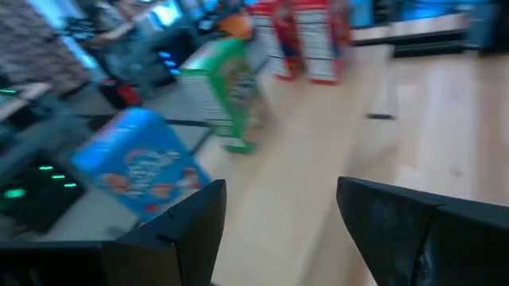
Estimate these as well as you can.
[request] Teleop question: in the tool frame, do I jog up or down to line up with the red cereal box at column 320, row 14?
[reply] Up.
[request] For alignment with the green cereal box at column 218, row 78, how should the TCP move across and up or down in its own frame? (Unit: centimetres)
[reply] Left: 5.1 cm and up: 3.0 cm.
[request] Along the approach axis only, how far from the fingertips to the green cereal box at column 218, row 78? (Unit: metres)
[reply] 0.181 m.
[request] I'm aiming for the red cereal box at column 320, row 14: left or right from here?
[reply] Right.
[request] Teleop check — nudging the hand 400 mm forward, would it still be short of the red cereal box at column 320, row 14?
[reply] No.
